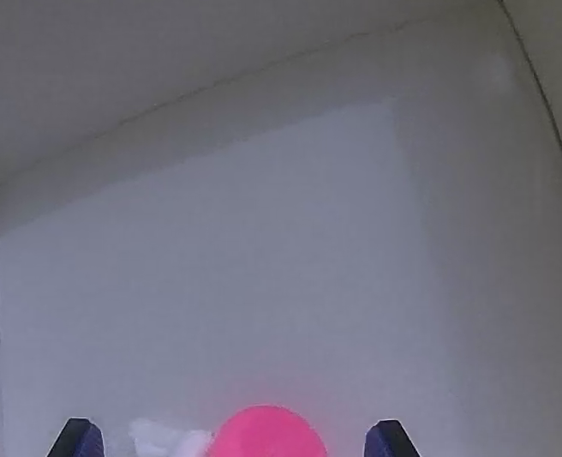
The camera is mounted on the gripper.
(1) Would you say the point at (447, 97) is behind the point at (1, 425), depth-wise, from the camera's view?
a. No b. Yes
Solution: a
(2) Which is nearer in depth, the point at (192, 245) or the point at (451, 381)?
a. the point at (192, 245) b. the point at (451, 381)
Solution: b
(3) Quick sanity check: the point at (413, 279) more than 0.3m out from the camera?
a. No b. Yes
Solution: a
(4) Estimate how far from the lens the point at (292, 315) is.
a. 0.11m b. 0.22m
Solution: b
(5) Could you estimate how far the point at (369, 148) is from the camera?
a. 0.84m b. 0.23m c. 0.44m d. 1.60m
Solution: b
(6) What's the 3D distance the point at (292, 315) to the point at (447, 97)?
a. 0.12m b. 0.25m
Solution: a
